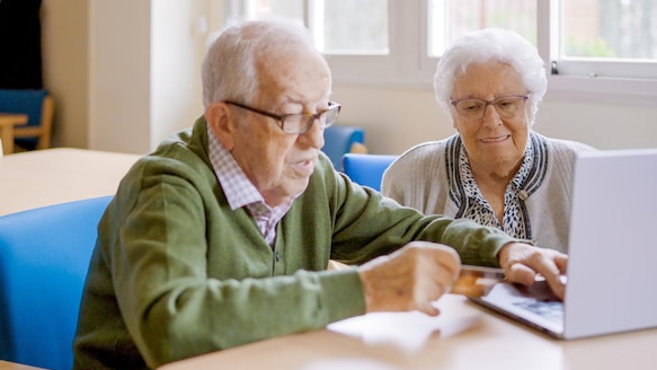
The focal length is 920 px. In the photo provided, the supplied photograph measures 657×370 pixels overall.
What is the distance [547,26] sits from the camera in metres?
3.54

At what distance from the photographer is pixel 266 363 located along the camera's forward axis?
1.20 meters

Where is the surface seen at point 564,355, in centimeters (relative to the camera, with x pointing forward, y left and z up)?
(126, -32, -23)

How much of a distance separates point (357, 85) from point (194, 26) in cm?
118

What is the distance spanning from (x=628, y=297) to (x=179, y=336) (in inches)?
25.0

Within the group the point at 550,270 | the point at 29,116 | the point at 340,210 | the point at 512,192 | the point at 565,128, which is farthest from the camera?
the point at 29,116

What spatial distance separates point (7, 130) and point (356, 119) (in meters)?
2.30

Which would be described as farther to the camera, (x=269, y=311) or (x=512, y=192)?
(x=512, y=192)

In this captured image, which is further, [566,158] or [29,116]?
[29,116]

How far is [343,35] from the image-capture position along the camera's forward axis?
4.70 meters

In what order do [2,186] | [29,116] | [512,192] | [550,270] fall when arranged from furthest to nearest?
1. [29,116]
2. [2,186]
3. [512,192]
4. [550,270]

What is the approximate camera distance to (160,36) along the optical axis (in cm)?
495

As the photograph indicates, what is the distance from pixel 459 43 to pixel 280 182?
91 centimetres

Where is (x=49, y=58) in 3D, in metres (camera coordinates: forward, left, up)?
(6.35, 1.92, 0.87)

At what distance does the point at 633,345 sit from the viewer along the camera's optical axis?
4.27ft

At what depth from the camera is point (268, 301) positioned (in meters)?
1.26

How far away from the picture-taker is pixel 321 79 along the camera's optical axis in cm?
154

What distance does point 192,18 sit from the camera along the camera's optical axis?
5.15 meters

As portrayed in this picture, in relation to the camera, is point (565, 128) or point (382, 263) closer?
point (382, 263)

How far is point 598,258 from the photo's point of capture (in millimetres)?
1259

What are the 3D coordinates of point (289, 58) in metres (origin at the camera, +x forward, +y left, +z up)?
(1.51, 0.06, 0.21)

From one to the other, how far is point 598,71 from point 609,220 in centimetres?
229

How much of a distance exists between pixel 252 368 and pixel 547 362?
15.3 inches
